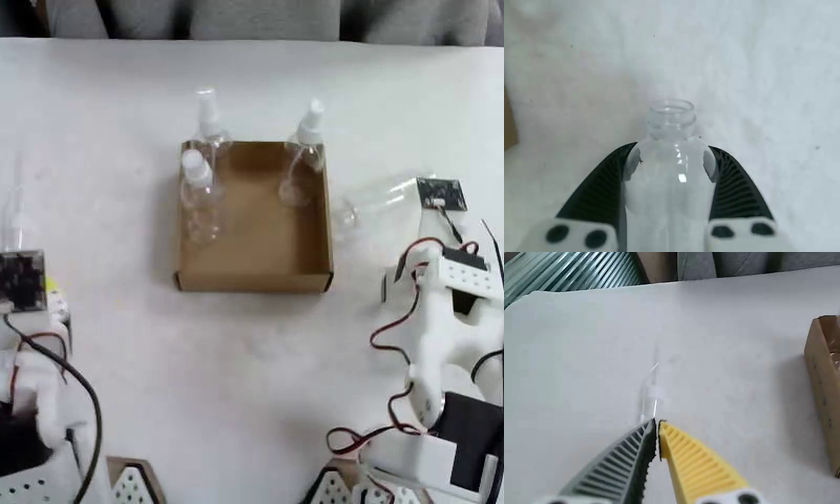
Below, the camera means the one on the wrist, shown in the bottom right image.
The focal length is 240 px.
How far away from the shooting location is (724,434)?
26.7cm

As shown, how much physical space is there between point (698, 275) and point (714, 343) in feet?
0.777

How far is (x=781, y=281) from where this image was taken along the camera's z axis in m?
0.407

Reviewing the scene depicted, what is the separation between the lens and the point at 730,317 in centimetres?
38.1

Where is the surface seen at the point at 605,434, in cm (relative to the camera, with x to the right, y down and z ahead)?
(-8.4, 6.9, 29.7)

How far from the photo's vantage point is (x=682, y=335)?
379 mm

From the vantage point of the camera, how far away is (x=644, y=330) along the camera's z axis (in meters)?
0.405

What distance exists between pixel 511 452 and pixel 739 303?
0.401 m

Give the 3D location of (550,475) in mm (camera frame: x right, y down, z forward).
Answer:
(-145, 115, 281)

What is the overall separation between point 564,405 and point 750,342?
0.929ft

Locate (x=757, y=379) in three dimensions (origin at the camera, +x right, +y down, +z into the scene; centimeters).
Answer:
(10.8, 0.1, 30.4)

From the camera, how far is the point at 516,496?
272mm

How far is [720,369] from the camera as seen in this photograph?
322 mm

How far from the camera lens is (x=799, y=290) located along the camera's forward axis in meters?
0.383

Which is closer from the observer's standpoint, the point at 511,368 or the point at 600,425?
the point at 600,425

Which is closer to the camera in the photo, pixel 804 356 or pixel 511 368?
pixel 804 356

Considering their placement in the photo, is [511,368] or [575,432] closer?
[575,432]

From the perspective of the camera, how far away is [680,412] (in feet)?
0.969

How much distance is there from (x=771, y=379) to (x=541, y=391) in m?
0.342

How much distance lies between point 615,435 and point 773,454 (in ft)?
0.595

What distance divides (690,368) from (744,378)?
7.5cm
